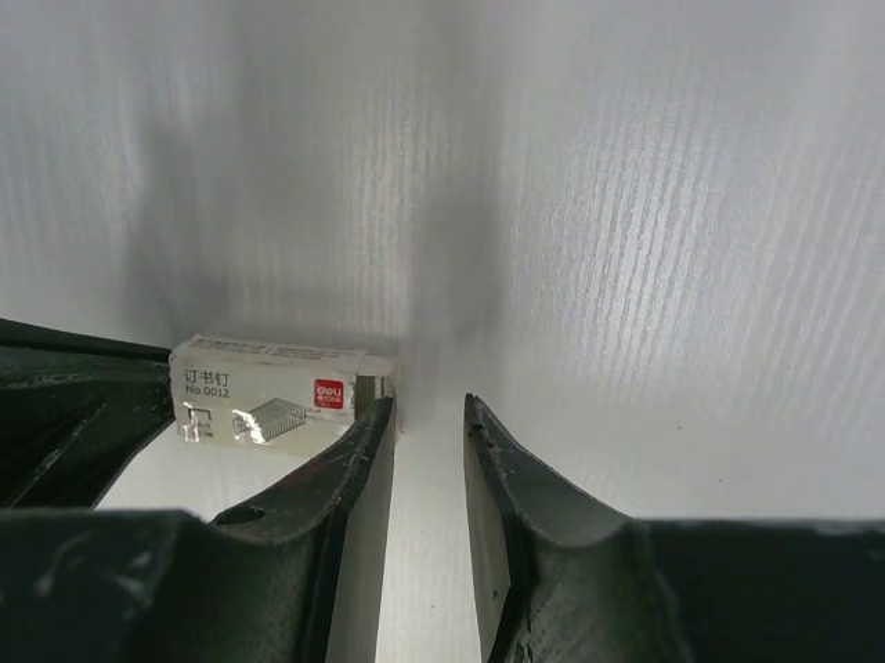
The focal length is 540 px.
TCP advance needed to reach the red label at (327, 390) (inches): 0.2
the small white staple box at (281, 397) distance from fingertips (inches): 1.7
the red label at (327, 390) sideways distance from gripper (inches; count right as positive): -1.1
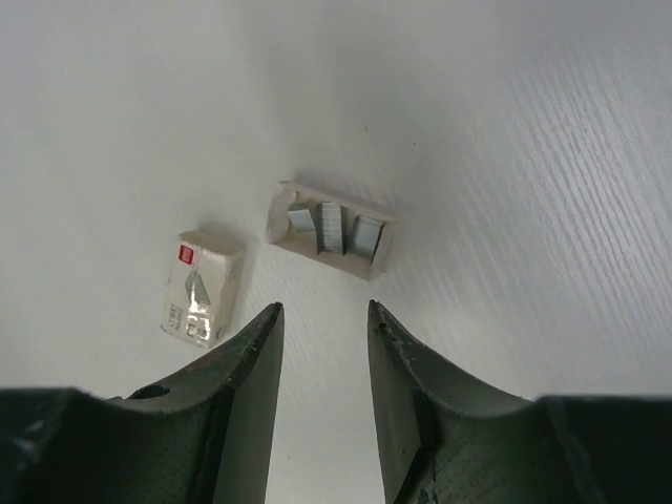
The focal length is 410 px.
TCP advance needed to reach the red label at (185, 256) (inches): 2.0
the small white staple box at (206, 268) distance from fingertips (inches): 3.2
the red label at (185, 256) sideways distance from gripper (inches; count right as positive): -2.8
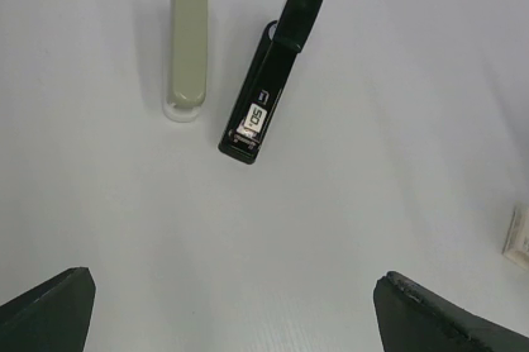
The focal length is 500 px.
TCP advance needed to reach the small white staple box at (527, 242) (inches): 7.4
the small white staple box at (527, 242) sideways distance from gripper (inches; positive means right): 10.4
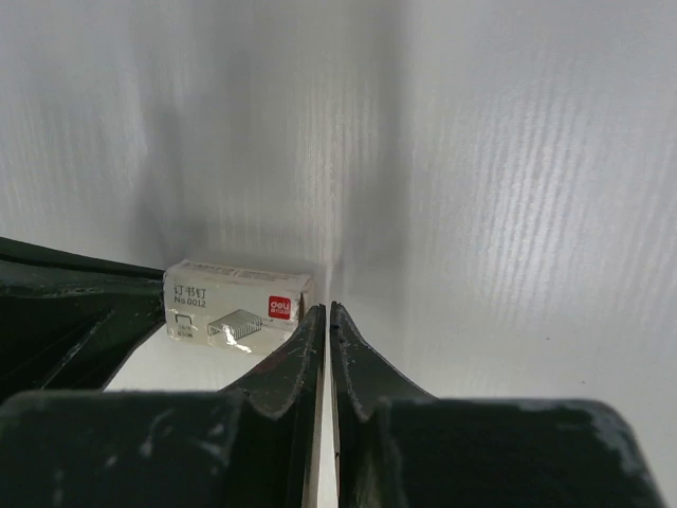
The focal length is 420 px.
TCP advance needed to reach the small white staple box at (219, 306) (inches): 0.3
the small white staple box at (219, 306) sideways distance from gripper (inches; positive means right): -1.6
